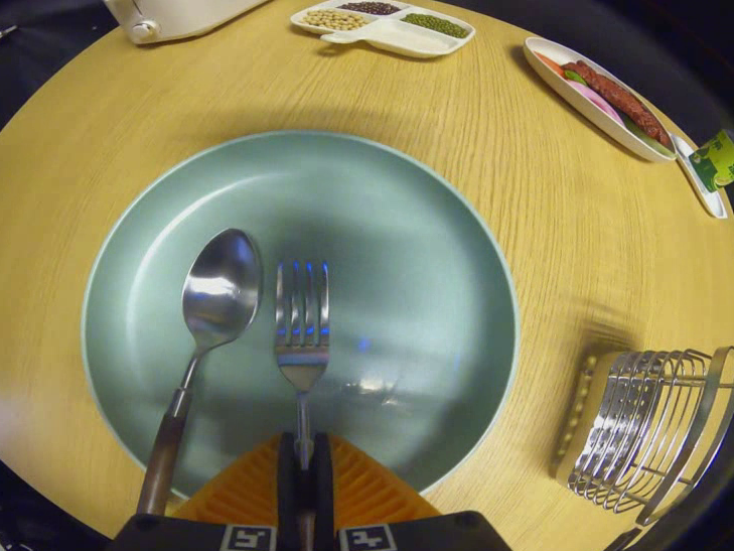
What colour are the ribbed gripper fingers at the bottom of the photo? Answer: Orange
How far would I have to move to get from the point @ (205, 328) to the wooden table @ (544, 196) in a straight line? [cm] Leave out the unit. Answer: 21.3
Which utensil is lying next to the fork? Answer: A spoon
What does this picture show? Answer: A gripper with orange fingers is at a fork on a large plate that also holds a spoon, on a round wooden table with dishes of food and a metal wire rack around it.
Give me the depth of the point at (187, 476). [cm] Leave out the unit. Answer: 10.9
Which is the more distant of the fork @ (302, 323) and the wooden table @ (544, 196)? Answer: wooden table
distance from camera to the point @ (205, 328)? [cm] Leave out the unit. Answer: 13.7
